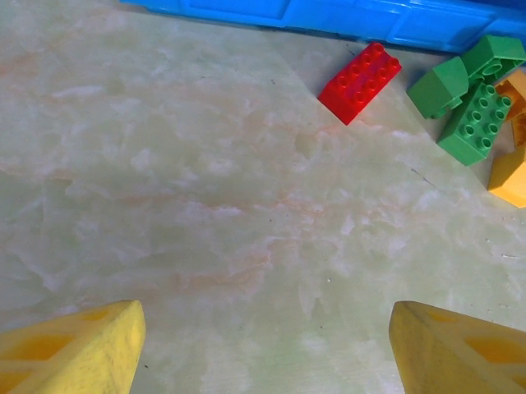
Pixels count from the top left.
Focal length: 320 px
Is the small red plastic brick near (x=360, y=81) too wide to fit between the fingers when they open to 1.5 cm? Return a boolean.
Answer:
True
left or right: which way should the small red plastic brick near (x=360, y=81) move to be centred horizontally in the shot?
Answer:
Left.
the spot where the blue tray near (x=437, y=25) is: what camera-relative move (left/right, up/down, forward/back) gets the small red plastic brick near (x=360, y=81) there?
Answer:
5.9 cm to the right / 4.4 cm up / 0.3 cm forward.
